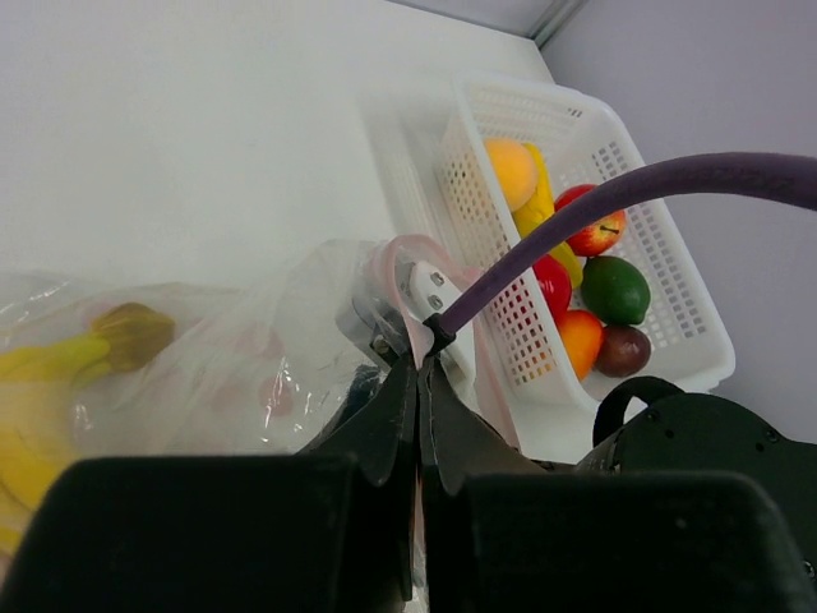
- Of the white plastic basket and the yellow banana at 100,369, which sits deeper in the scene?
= white plastic basket
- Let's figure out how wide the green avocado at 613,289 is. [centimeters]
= 6.9
